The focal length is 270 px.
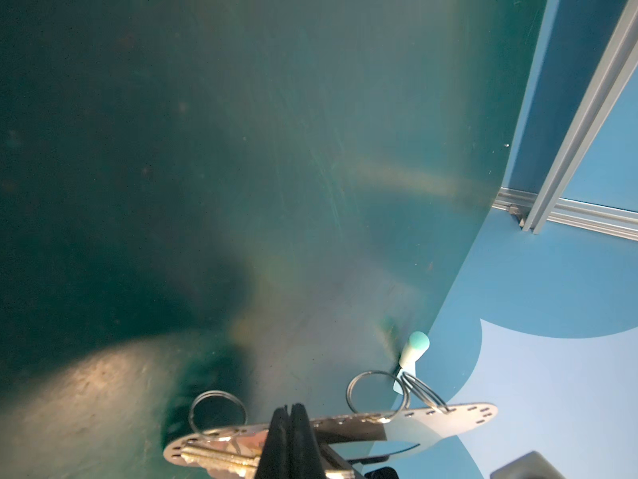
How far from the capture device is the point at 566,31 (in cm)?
36.9

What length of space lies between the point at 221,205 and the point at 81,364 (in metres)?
0.055

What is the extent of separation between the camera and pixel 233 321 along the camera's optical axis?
0.103 m

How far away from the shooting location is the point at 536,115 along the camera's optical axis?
1.542 ft

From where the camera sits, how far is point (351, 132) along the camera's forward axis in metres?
0.128

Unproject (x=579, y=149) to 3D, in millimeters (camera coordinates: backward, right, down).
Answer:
(-429, 354, -113)

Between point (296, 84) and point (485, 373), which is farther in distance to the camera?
point (485, 373)

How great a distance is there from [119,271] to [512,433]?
0.716 metres

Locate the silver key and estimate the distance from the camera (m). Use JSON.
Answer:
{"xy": [217, 458], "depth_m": 0.091}

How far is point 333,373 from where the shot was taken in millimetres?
216

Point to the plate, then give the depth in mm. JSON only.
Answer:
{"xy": [449, 418], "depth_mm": 119}

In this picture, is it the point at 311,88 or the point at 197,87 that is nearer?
the point at 197,87

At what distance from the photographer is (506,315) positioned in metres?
0.596

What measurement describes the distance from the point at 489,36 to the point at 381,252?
0.171 meters

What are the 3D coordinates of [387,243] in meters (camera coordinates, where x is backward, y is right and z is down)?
(-0.214, 0.051, 0.004)

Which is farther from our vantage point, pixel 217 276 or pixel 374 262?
pixel 374 262

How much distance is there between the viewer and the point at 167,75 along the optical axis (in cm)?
6.1

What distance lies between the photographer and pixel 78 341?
5.9cm

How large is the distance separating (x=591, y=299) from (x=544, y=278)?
73 mm
